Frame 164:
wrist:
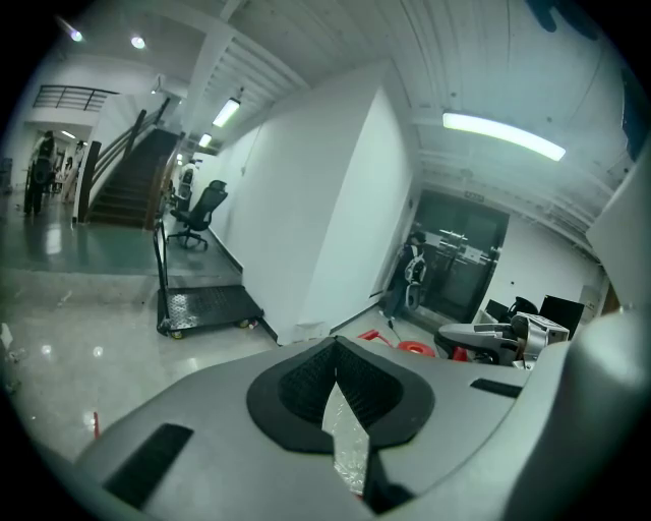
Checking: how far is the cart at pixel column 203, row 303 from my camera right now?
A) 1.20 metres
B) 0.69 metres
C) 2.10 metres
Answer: A) 1.20 metres
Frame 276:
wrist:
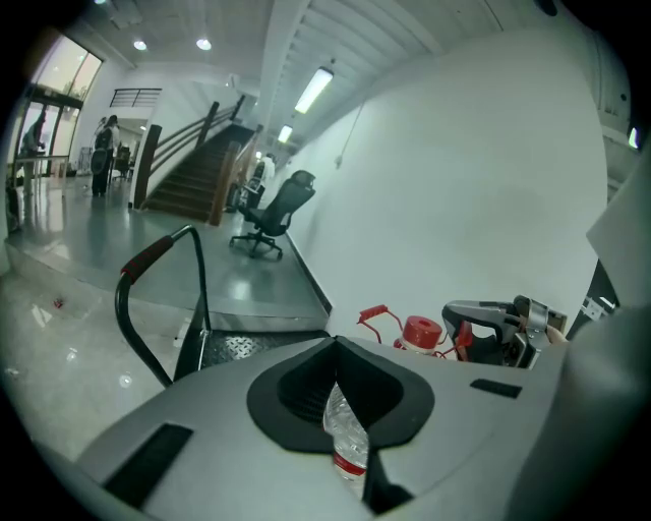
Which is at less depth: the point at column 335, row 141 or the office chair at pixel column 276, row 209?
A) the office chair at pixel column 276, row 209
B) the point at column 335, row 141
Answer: A) the office chair at pixel column 276, row 209
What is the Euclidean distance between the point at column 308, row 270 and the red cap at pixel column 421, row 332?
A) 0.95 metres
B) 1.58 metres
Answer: B) 1.58 metres
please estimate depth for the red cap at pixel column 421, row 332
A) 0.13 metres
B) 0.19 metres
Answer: B) 0.19 metres
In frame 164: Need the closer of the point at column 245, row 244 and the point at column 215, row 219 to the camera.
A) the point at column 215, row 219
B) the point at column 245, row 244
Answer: B) the point at column 245, row 244
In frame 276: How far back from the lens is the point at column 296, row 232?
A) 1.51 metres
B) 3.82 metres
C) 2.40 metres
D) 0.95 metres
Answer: C) 2.40 metres
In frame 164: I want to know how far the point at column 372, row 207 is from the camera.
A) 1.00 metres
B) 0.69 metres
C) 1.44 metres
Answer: C) 1.44 metres
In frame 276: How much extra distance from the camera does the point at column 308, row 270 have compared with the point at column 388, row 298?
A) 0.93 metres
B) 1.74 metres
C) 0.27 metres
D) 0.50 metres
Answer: A) 0.93 metres
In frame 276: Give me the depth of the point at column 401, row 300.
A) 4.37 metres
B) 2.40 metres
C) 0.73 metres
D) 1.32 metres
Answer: C) 0.73 metres
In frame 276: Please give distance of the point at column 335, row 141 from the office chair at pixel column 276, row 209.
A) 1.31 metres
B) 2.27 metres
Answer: A) 1.31 metres
